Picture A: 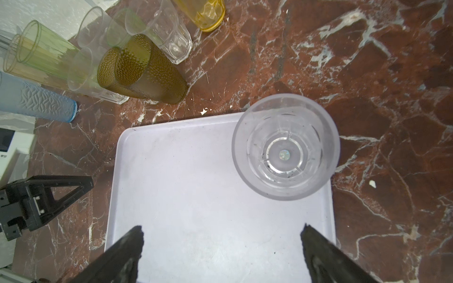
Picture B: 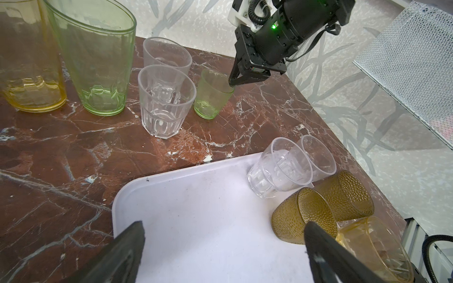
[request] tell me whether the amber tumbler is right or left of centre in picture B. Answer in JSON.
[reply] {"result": "right"}
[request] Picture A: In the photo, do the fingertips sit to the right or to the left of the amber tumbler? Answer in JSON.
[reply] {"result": "right"}
